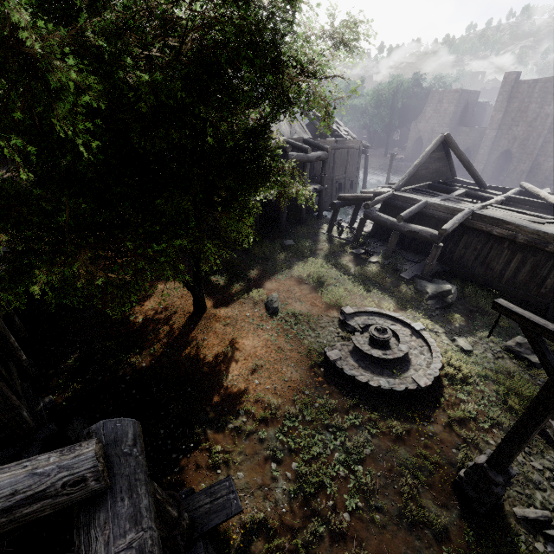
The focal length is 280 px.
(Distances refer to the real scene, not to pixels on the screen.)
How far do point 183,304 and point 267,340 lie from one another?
4.23m

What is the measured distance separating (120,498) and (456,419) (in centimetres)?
918

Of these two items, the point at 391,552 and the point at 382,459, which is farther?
the point at 382,459

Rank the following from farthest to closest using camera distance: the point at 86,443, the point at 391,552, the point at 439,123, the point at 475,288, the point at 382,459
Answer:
the point at 439,123
the point at 475,288
the point at 382,459
the point at 391,552
the point at 86,443

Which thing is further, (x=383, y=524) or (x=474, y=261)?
(x=474, y=261)

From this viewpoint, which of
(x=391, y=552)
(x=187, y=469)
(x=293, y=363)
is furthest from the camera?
(x=293, y=363)

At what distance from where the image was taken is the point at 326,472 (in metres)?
6.77

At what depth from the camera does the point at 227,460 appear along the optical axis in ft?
22.7

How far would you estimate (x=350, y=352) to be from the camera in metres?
9.81

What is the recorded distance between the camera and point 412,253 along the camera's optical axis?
660 inches

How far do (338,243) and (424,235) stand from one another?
5188mm

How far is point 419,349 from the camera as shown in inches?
392

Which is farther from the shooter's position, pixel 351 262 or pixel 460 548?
pixel 351 262

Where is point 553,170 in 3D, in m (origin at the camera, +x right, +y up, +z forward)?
(31.87, 12.22, 31.92)

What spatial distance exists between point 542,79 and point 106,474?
48107mm

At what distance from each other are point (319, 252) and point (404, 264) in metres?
4.84

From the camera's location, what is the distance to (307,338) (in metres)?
10.7

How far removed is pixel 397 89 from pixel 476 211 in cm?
4050

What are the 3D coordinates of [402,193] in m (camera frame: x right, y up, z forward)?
(7.70, 5.11, 16.94)

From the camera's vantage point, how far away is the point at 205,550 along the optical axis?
3.73 meters

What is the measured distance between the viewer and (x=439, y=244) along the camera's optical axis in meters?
13.6

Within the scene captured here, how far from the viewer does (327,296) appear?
12953mm

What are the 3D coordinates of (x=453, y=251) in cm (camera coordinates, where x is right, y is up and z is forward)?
(958, 139, 1506)
